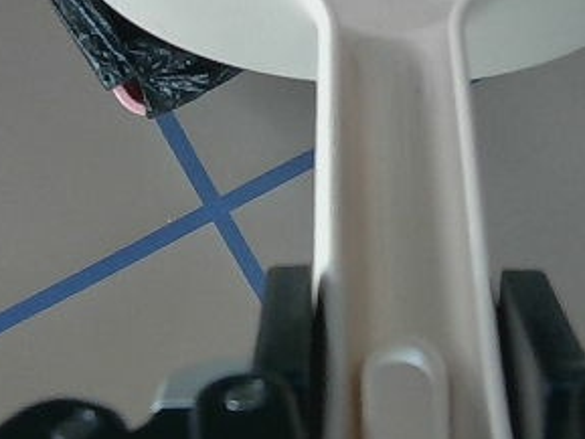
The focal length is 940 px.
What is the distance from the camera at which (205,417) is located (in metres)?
0.103

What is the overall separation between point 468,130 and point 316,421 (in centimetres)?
6.1

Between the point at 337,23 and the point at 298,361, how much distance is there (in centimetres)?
7.4

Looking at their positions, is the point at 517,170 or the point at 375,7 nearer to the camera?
the point at 375,7

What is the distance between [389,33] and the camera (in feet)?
0.577

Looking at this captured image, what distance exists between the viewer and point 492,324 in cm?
14.2

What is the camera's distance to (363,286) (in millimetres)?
154

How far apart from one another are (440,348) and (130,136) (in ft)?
1.268

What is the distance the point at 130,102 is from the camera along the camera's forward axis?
42.8 cm

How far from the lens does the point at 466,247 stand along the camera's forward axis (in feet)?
0.498

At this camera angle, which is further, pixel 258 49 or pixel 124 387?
pixel 124 387

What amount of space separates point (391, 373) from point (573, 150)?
409 mm

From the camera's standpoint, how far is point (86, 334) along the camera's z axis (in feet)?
1.781

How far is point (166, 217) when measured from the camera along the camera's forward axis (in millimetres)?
527

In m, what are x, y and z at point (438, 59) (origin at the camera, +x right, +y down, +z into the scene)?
(0.027, -0.030, 0.171)

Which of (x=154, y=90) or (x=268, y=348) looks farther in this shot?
(x=154, y=90)

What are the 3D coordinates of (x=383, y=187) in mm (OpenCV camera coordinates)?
(16, -6, 166)

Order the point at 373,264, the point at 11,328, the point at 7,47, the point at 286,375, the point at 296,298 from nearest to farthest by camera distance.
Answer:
the point at 286,375 → the point at 296,298 → the point at 373,264 → the point at 7,47 → the point at 11,328

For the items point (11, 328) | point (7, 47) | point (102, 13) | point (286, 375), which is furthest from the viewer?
point (11, 328)

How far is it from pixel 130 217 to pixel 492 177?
0.203 m

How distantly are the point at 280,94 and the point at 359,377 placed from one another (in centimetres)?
38.0

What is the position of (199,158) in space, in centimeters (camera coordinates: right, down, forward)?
(-5.1, -3.4, 51.9)

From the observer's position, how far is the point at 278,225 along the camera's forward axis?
533 millimetres
